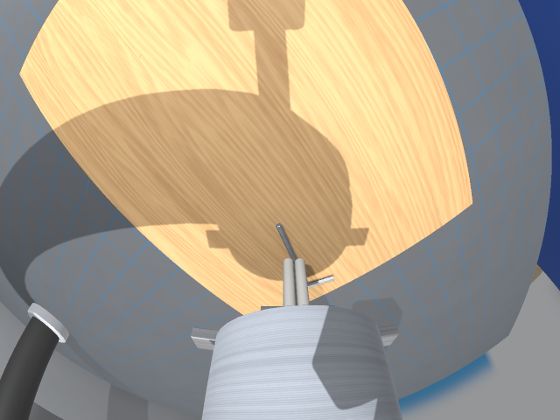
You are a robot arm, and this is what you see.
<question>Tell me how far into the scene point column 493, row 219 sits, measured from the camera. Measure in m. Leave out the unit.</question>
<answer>0.143</answer>
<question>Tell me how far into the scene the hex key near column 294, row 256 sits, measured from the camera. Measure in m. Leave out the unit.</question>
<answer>0.145</answer>
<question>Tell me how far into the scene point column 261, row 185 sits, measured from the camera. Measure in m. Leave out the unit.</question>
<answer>0.123</answer>
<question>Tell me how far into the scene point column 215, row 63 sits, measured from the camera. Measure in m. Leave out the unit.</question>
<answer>0.090</answer>
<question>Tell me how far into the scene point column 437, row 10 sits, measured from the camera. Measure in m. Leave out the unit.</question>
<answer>0.071</answer>
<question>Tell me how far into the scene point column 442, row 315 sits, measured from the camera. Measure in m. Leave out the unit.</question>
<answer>0.215</answer>
